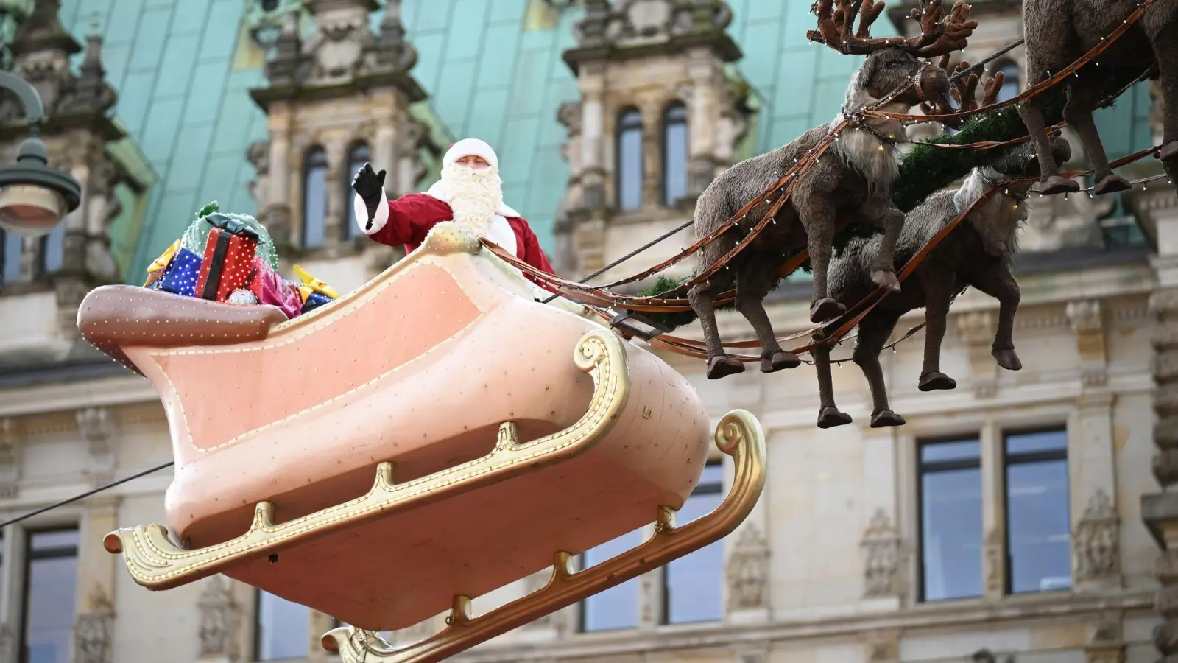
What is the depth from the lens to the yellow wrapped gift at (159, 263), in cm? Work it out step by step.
Edges: (180, 240), (143, 286)
Actual span parallel to the image plane ≈ 30.4 cm
Apparent span = √((180 - 143)² + (286 - 240)²) = 59 px
Focal length ≈ 2780 px
Depth = focal length × actual span / apparent span = 2780 × 30.4 / 59 = 1432.4 cm
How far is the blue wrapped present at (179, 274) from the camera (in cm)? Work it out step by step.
Edges: (187, 248), (174, 294)
Actual span parallel to the image plane ≈ 24.0 cm
Apparent span = √((187 - 174)² + (294 - 248)²) = 48 px
Depth = focal length × actual span / apparent span = 2780 × 24.0 / 48 = 1390.0 cm
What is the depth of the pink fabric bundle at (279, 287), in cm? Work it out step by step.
Edges: (252, 273), (301, 310)
Actual span parallel to the image plane ≈ 31.9 cm
Apparent span = √((301 - 252)² + (310 - 273)²) = 61 px
Depth = focal length × actual span / apparent span = 2780 × 31.9 / 61 = 1453.8 cm
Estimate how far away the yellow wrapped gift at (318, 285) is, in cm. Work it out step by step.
Edges: (292, 267), (338, 297)
Actual span parallel to the image plane ≈ 29.9 cm
Apparent span = √((338 - 292)² + (297 - 267)²) = 55 px
Depth = focal length × actual span / apparent span = 2780 × 29.9 / 55 = 1511.3 cm
